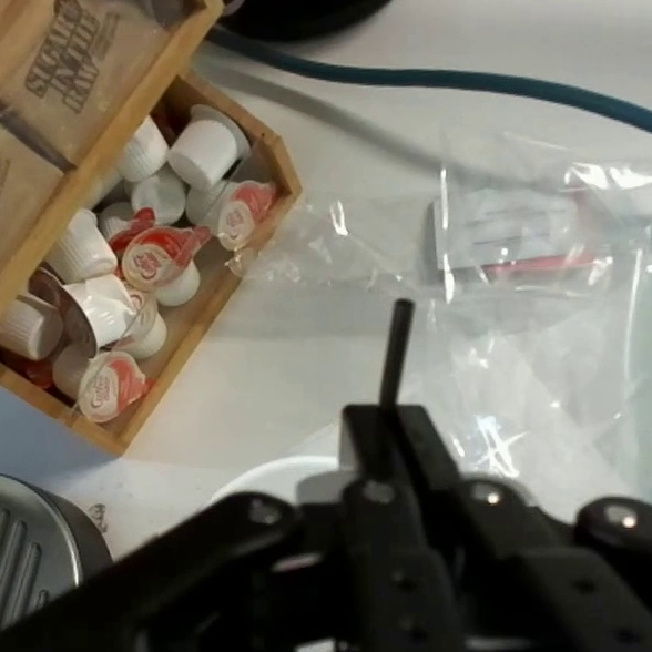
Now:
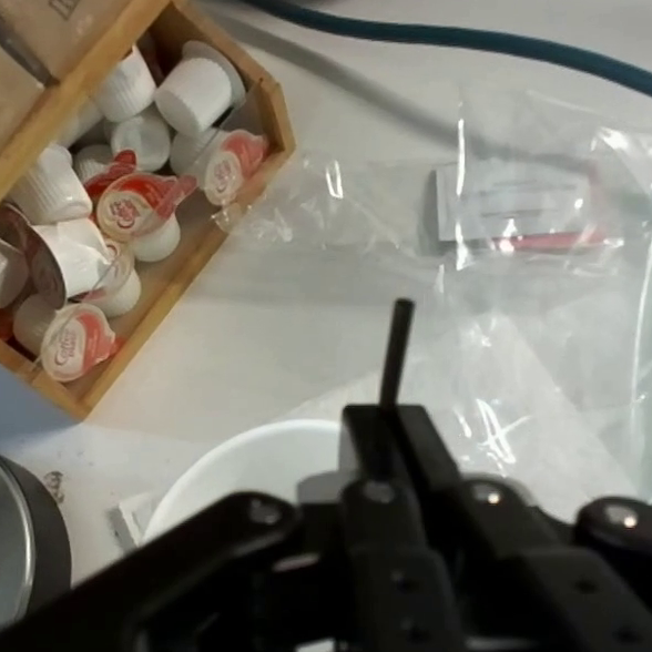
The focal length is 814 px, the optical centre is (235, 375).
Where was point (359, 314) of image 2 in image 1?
[367, 343]
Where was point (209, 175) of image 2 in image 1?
[221, 224]
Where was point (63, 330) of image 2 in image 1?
[97, 377]
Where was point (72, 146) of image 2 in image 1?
[96, 207]
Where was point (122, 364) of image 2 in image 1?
[153, 402]
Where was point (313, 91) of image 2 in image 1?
[315, 136]
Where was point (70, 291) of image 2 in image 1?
[100, 341]
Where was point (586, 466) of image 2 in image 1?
[583, 474]
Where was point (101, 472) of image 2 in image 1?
[140, 502]
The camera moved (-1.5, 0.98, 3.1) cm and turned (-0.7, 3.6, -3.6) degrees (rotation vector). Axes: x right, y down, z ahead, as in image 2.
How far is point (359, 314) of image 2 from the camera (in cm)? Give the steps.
Same point in image 1: (367, 343)
Lens distortion: small
With the camera's turn undone = (367, 343) rotated by (0.7, -3.6, 3.6) degrees = (317, 340)
Disparity in x = 317 − 359 = -42 px
Pixels from centre = 317 − 235 = 82 px
Depth = (focal length × move right − pixels from centre × move ahead) ÷ disparity = (814 × (-1.5) − 82 × 3.1) ÷ (-42) = (-1221 − 254.2) ÷ (-42) = -1475.2 ÷ (-42) = 35.1 cm
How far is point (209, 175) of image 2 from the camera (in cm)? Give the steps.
Same point in image 1: (221, 224)
Lens distortion: small
With the camera's turn undone = (221, 224) rotated by (0.7, -3.6, 3.6) degrees = (180, 211)
Disparity in y = 211 − 175 = 36 px
Pixels from centre = 211 − 375 = -164 px
Depth = (focal length × move down − pixels from centre × move ahead) ÷ disparity = (814 × 0.98 − (-164) × 3.1) ÷ 36 = (797.72 − (-508.4)) ÷ 36 = 1306.12 ÷ 36 = 36.3 cm
